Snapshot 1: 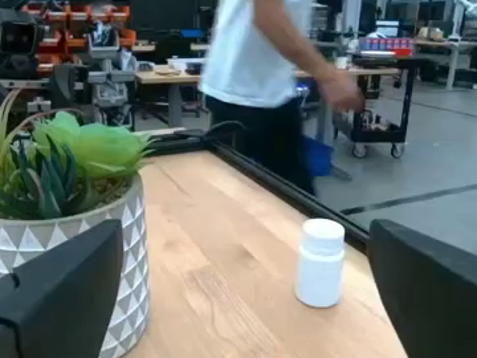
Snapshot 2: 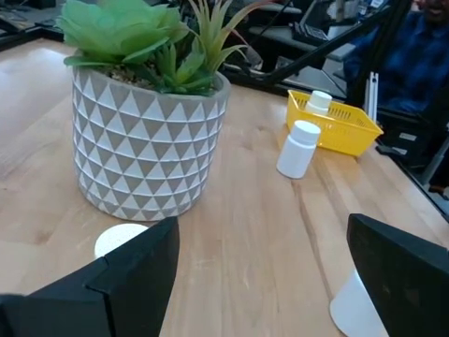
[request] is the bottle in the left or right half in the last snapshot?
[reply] right
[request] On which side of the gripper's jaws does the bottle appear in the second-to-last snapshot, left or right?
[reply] right
